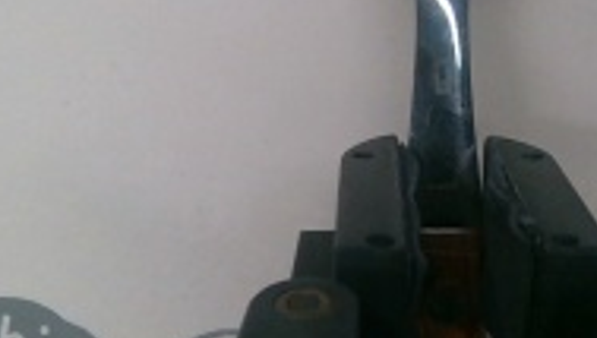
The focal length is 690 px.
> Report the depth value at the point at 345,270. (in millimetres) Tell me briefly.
Looking through the camera, the point at 345,270 is about 73mm away.
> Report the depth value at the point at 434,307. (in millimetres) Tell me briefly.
Looking through the camera, the point at 434,307 is about 86mm away.
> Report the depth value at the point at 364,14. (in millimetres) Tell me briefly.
Looking through the camera, the point at 364,14 is about 125mm away.
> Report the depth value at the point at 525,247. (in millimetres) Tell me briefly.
Looking through the camera, the point at 525,247 is about 71mm away.
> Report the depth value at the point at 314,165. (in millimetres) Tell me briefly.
Looking through the camera, the point at 314,165 is about 129mm away.
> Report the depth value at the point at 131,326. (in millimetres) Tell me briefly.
Looking through the camera, the point at 131,326 is about 142mm away.
